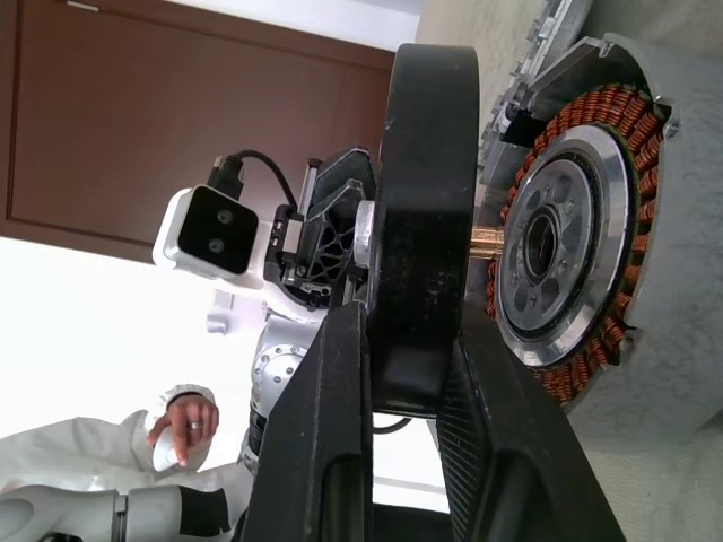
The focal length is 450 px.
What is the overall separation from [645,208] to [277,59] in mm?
1248

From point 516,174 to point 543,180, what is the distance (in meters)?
0.044

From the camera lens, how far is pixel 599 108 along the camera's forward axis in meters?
0.131

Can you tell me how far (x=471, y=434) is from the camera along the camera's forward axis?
2.49 inches

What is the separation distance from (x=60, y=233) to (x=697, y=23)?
1455 millimetres

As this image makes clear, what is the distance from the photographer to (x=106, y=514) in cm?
34.2

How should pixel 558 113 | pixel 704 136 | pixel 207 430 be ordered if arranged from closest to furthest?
pixel 704 136
pixel 558 113
pixel 207 430

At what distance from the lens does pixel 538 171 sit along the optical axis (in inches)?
6.33

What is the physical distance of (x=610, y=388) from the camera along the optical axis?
0.361 ft

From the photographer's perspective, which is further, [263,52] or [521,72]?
[263,52]

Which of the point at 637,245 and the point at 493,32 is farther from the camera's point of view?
the point at 493,32

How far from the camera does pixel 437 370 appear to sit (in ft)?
0.255

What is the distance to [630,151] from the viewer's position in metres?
0.113

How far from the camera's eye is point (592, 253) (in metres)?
0.119

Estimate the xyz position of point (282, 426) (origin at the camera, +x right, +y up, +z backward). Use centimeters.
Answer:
(-1.1, -2.2, -6.4)

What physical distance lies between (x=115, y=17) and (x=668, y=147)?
138.7 centimetres

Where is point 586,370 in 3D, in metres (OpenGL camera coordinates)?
(0.059, -0.026, -0.115)

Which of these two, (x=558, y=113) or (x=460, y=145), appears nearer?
(x=460, y=145)

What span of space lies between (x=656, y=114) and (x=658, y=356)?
58 millimetres

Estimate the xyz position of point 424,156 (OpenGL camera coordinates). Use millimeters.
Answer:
(11, 20, -76)

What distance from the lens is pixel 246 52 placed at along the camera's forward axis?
1175 mm

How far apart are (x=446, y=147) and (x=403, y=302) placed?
28 mm

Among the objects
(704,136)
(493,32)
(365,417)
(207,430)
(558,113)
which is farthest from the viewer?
(207,430)
